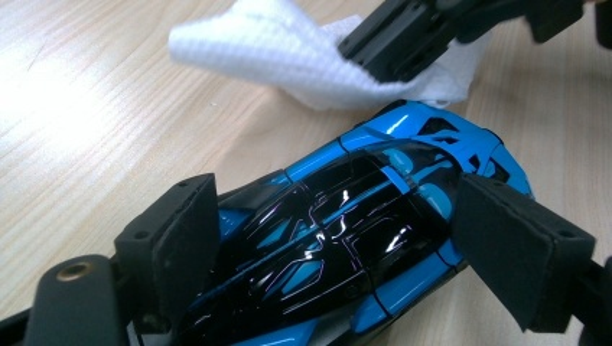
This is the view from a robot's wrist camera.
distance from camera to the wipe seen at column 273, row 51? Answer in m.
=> I'd estimate 0.114 m.
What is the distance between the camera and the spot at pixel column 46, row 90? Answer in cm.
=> The camera is 18.0 cm from the spot at pixel column 46, row 90.
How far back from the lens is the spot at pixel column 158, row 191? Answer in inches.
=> It's 5.6 in away.
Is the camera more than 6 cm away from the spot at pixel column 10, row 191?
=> Yep
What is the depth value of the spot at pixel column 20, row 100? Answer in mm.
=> I'd estimate 176 mm.
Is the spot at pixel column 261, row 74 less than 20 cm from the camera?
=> Yep
